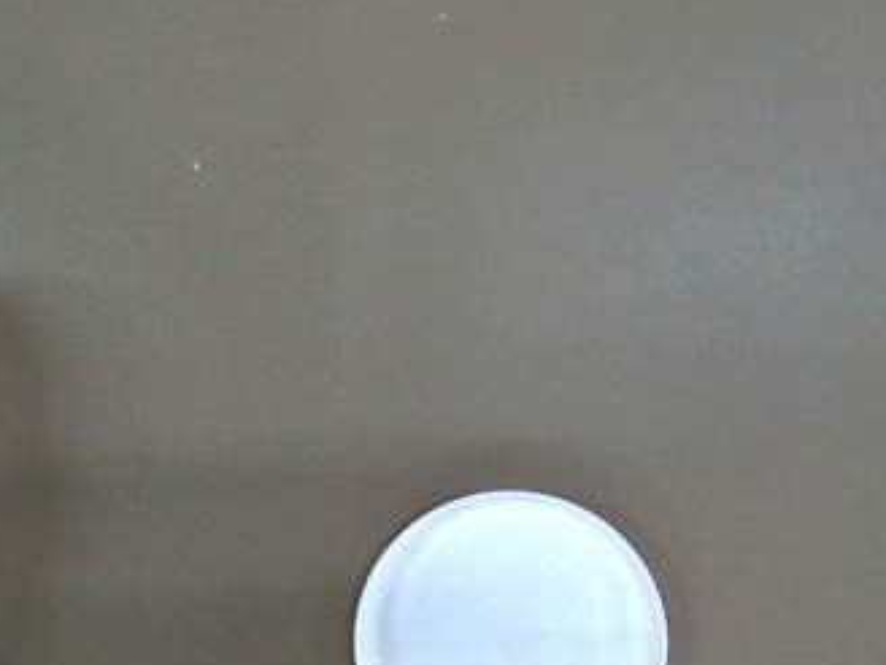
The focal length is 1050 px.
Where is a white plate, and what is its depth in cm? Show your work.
Location: (506, 601)
Edge pixels: (355, 644), (665, 644)
Span in pixels = 665 − 355 = 310 px
True span ≈ 18.4 cm
Depth = focal length × true span ÷ span in pixels = 1050 × 18.4 ÷ 310 = 62.3 cm
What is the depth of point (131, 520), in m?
0.627
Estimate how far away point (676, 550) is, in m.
0.624
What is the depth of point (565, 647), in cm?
62.9
